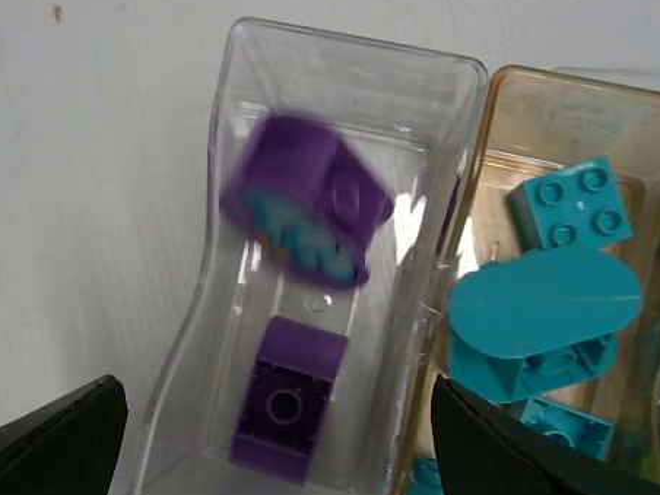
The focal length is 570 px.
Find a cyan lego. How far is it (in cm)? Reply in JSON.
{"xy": [571, 205], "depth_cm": 20.6}
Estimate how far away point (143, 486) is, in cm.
18.4
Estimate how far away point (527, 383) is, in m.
0.202
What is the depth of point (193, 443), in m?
0.243
